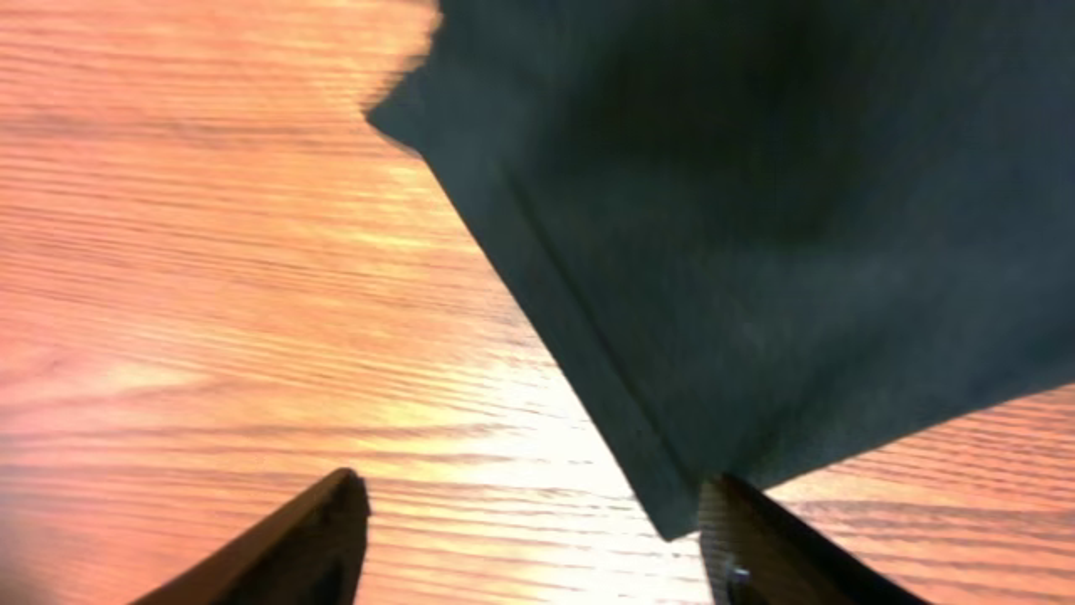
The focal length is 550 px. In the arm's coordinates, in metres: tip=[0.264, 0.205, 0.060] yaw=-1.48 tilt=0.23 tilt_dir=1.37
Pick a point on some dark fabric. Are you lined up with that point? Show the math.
Dark fabric: pixel (760, 177)
Spot straight below the gripper: (585, 337)
Offset right in the image ~ 0.041 m
Offset up in the image ~ 0.047 m
Image right, in the arm's axes = (cos(yaw), sin(yaw)) = (cos(-1.48), sin(-1.48)) = (0.091, -0.996)
Image up, in the arm's axes = (-sin(yaw), cos(yaw)) = (0.996, 0.091)
Move = offset right * image right + offset up * image up = 0.041 * (0.091, -0.996) + 0.047 * (0.996, 0.091) = (0.051, -0.037) m
New position = tip + move = (0.264, 0.205) + (0.051, -0.037) = (0.315, 0.168) m
Length of the move = sqrt(0.051**2 + (-0.037)**2) = 0.063 m
Lined up (within 0.02 m)? 0.063 >= 0.02, so no
